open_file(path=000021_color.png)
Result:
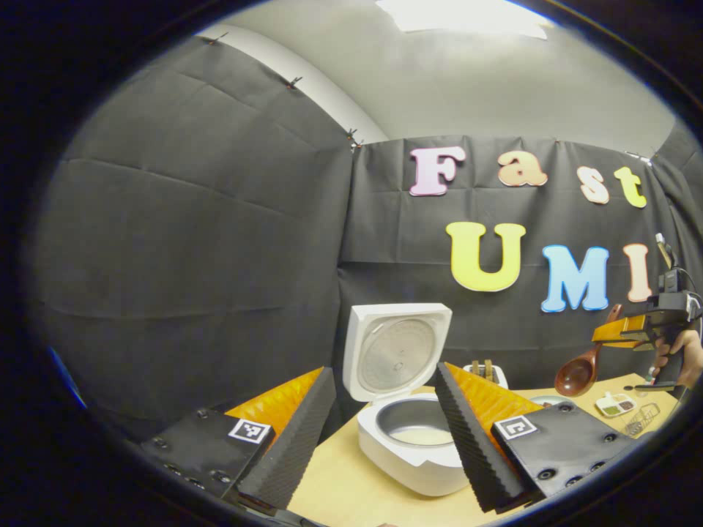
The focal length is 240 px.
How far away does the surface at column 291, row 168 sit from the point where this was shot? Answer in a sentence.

The camera is 93.6cm from the surface at column 291, row 168.

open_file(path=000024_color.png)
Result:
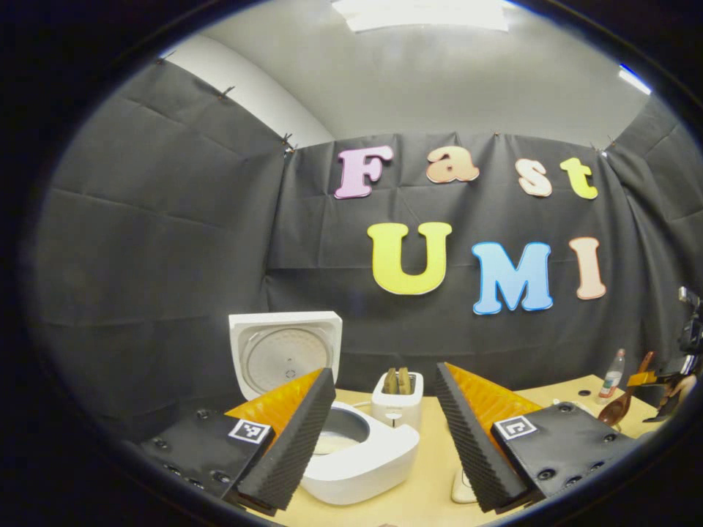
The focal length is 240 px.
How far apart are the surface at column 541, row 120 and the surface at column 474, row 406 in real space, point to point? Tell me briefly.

About 316.1cm, straight-line.

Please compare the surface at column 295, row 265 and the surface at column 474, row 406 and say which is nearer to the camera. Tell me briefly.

Closer: the surface at column 474, row 406

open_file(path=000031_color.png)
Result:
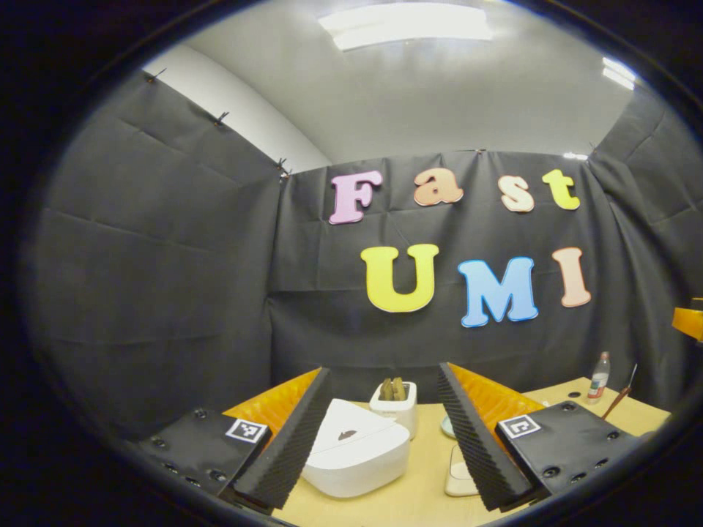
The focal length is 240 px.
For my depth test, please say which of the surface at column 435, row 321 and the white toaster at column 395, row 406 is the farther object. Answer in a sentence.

The more distant is the surface at column 435, row 321.

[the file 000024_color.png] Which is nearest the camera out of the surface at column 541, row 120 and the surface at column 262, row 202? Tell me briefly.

The surface at column 262, row 202.

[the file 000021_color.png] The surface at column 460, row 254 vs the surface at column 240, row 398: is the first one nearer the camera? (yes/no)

no

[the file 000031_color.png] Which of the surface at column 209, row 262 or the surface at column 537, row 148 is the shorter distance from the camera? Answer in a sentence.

The nearer one is the surface at column 209, row 262.

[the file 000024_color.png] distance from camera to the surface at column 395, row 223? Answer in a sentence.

It's about 99.3cm away.

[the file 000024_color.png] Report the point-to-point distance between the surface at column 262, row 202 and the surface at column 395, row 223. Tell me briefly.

About 72.9cm, straight-line.

